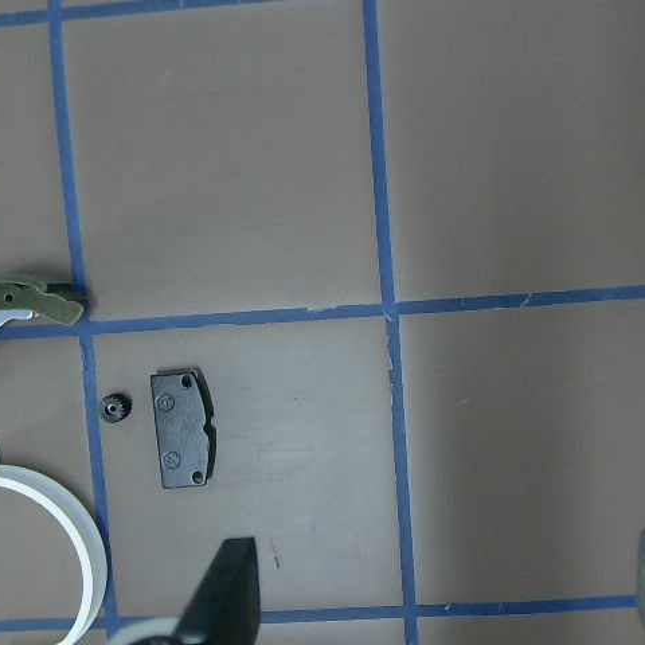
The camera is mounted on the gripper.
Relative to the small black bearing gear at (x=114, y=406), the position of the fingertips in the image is lower.
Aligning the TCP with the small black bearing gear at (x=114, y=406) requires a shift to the left.
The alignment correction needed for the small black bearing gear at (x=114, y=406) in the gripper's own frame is 23.0 cm to the left and 4.1 cm down.
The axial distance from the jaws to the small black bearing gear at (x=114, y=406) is 31.4 cm.
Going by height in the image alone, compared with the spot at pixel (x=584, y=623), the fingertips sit higher.
